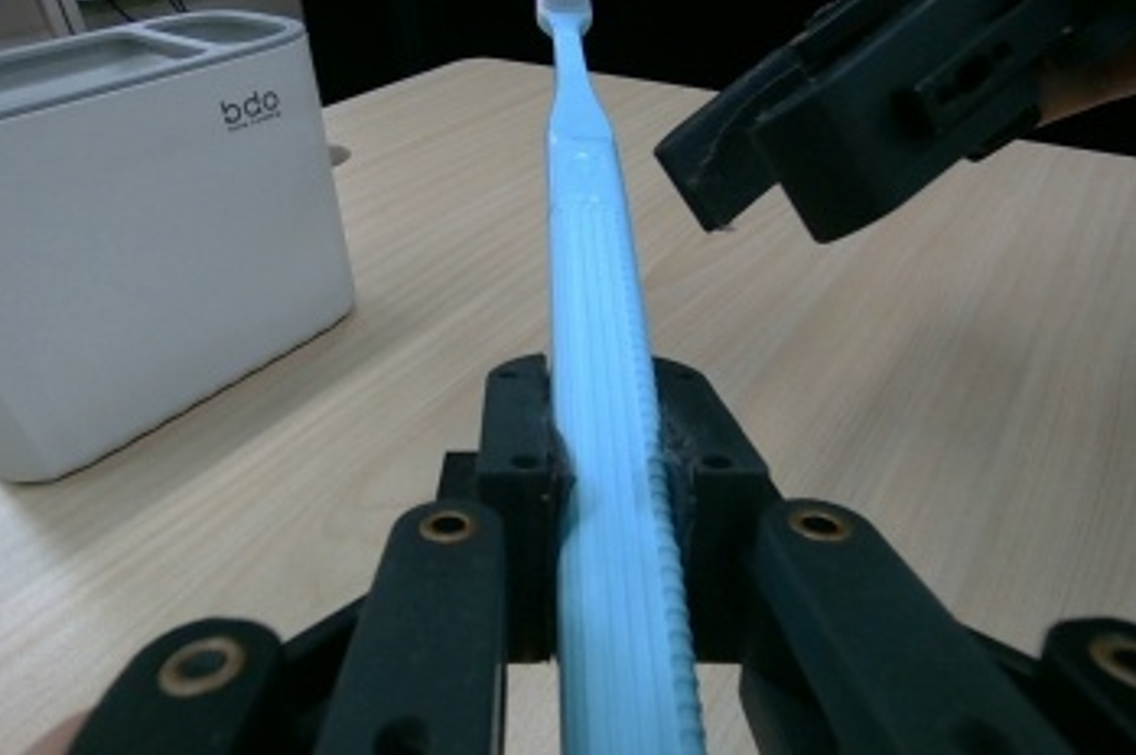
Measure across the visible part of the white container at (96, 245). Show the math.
Actual size ≈ 13.8 cm
Edges: (52, 44), (130, 436)
Size in the image = √((130 − 52)² + (436 − 44)²) = 400 px
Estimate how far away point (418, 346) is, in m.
0.275
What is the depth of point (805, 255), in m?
0.318
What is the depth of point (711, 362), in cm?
25.9
